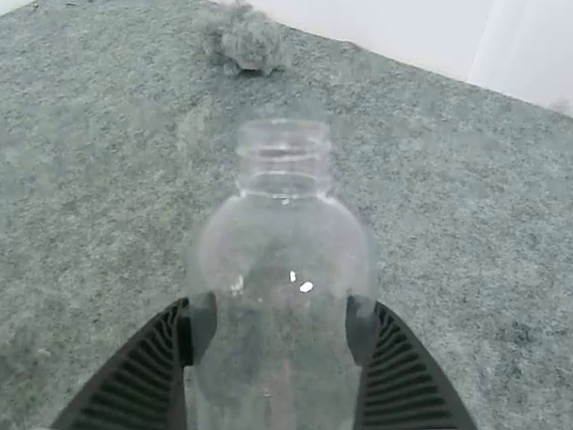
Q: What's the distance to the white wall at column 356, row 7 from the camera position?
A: About 320 mm.
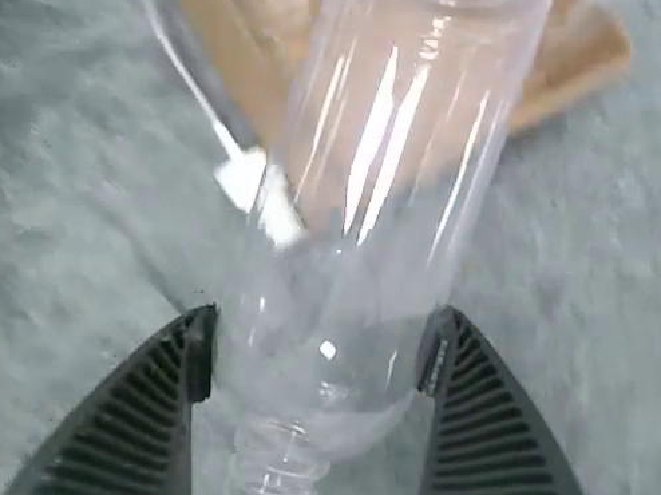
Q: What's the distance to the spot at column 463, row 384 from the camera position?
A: About 111 mm.
